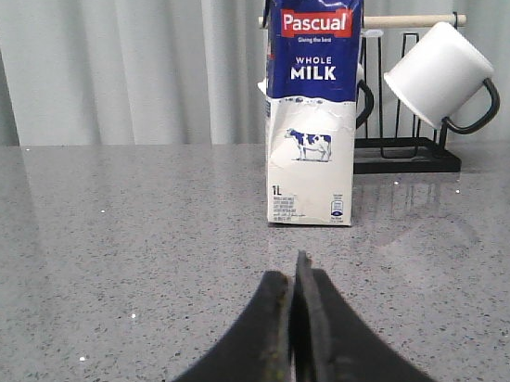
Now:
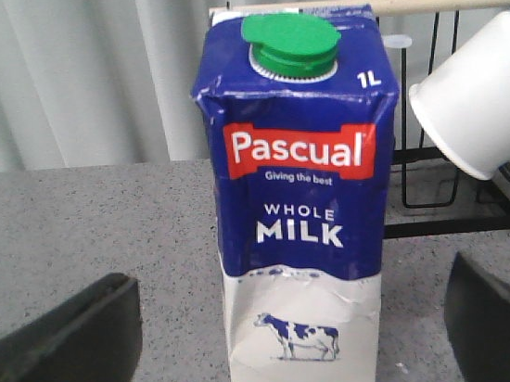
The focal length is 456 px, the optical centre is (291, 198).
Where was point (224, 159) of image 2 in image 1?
[279, 26]
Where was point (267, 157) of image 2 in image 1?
[299, 28]
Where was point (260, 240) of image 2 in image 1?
[292, 78]
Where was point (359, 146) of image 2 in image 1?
[344, 20]
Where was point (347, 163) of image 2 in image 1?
[338, 28]
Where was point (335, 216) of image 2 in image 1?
[331, 60]
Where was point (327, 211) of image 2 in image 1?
[328, 58]
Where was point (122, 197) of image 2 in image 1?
[180, 155]
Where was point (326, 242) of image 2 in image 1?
[327, 78]
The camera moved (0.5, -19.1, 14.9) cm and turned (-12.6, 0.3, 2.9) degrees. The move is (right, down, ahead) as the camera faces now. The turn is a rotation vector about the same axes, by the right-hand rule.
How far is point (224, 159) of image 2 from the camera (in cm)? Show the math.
In image 1: (279, 26)
Lens distortion: small
Corrected for the turn = (279, 26) rotated by (12.6, -0.3, -2.9) degrees = (263, -100)
Shift in y = -100 - 159 = -259 px
Pixels from centre = -100 - 198 = -298 px
Depth = (focal length * move down - pixels from centre * move ahead) / shift = (456 * (-19.1) - (-298) * 14.9) / (-259) = (-8709.6 - (-4440.2)) / (-259) = -4269.4 / (-259) = 16.5 cm
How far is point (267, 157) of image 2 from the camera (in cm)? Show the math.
In image 1: (299, 28)
Lens distortion: small
Corrected for the turn = (299, 28) rotated by (12.6, -0.3, -2.9) degrees = (285, -99)
Shift in y = -99 - 157 = -256 px
Pixels from centre = -99 - 198 = -297 px
Depth = (focal length * move down - pixels from centre * move ahead) / shift = (456 * (-19.1) - (-297) * 14.9) / (-256) = (-8709.6 - (-4425.3)) / (-256) = -4284.3 / (-256) = 16.7 cm
